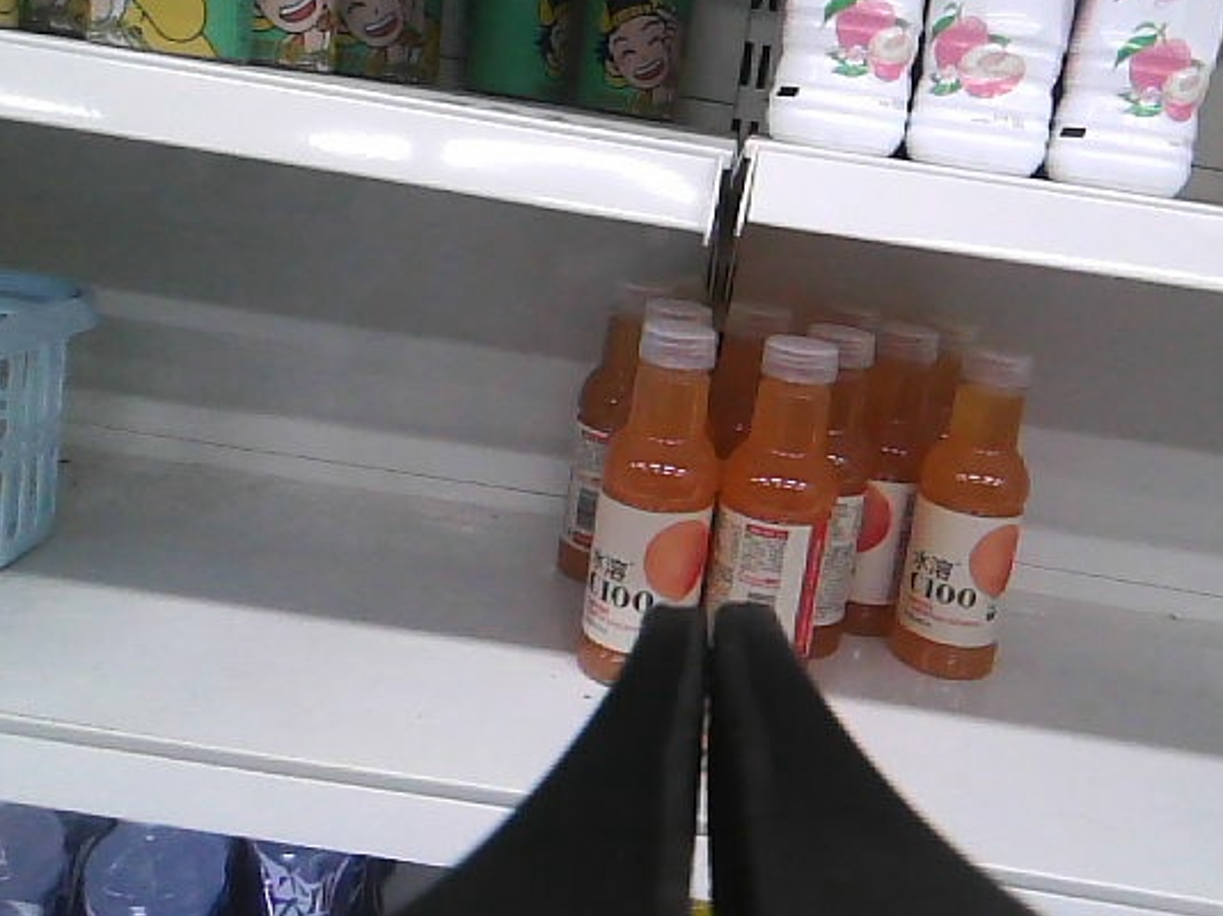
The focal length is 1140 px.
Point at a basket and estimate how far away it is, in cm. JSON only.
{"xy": [30, 310], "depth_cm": 60.2}
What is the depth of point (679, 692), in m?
0.096
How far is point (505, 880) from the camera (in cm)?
6.9
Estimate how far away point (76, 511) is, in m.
0.728
